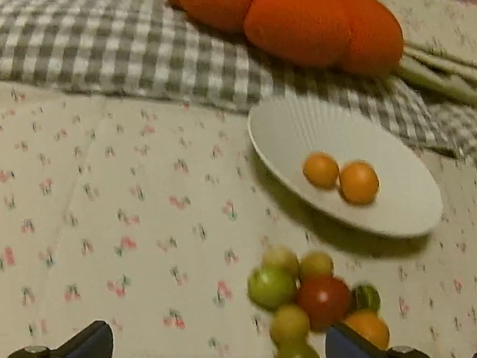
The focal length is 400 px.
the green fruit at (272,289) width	3.2cm
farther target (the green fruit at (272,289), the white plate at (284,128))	the white plate
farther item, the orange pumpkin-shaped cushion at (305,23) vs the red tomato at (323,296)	the orange pumpkin-shaped cushion
